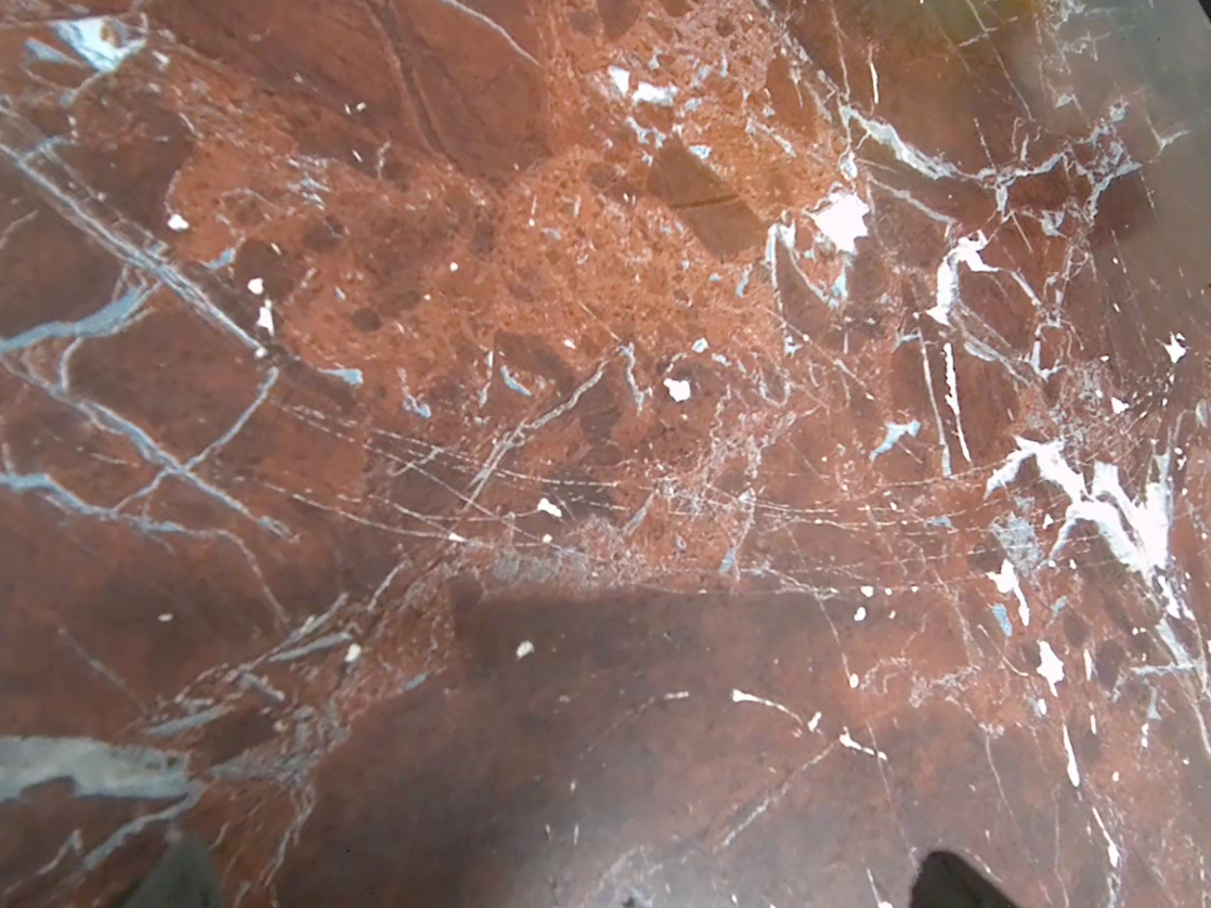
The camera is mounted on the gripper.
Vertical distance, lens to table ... 5.0in
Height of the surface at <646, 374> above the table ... 0.0in
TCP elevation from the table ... 1.2in
